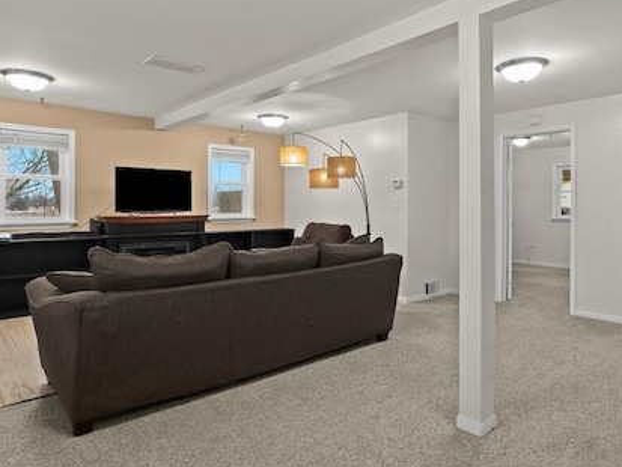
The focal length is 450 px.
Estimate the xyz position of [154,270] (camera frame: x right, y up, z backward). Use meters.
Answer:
(-0.92, -0.21, -2.76)

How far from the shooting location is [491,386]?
2.51 metres

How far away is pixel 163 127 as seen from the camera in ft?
20.5

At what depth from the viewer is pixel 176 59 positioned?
3.88m

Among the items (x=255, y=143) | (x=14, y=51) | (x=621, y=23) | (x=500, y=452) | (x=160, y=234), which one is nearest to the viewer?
(x=500, y=452)

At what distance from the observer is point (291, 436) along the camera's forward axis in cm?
247

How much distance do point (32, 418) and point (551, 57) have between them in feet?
14.4

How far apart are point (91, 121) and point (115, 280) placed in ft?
13.7

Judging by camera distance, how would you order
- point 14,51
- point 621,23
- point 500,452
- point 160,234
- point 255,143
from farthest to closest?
point 255,143
point 160,234
point 14,51
point 621,23
point 500,452

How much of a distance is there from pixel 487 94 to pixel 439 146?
3.89 m

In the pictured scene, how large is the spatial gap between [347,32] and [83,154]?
4.28m

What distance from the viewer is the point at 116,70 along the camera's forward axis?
4.20 metres

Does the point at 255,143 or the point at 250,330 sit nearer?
the point at 250,330

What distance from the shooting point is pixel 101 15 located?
3.00 meters

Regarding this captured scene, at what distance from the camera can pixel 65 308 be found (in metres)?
2.49

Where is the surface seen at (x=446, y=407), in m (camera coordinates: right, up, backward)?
(0.82, -1.04, -2.75)

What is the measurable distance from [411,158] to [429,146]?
464 mm

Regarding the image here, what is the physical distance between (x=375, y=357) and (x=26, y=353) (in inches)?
112

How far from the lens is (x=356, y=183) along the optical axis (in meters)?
6.49

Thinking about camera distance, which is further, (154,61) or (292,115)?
(292,115)

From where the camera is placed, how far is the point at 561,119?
16.6 feet

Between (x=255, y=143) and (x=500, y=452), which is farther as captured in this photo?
(x=255, y=143)

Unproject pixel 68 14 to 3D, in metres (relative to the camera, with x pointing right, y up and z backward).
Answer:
(-1.59, 1.45, -2.99)
